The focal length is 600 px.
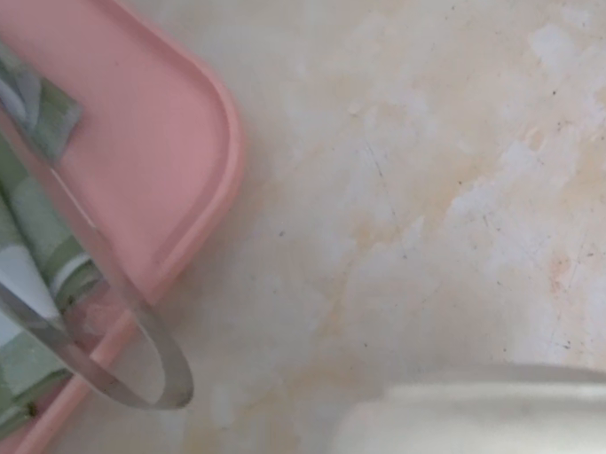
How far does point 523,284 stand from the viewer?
0.179 meters

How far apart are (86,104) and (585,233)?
17.3 cm

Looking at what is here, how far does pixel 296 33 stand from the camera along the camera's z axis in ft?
0.741

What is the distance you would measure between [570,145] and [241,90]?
11.5 centimetres

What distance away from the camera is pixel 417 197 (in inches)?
7.78

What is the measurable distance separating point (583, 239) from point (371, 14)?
105mm

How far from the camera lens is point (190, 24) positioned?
0.241 metres

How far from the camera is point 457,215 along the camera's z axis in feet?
0.629

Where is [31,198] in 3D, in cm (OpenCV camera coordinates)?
(-8.0, -0.7, 22.9)

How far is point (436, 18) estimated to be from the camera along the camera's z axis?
21.0 cm

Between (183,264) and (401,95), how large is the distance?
8.8 centimetres

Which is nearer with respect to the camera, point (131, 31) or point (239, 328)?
point (239, 328)

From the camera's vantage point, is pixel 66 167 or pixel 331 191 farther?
pixel 66 167

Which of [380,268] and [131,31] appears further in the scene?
[131,31]

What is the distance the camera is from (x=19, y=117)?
0.243m

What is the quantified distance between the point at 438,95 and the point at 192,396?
0.390 ft

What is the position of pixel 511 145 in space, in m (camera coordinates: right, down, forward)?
(0.069, -0.026, 0.191)

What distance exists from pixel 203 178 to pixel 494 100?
0.326 feet

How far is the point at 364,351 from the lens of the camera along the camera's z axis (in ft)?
0.631

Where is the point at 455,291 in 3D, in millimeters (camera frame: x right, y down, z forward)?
(49, 20, 186)

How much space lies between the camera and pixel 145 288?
0.696 feet
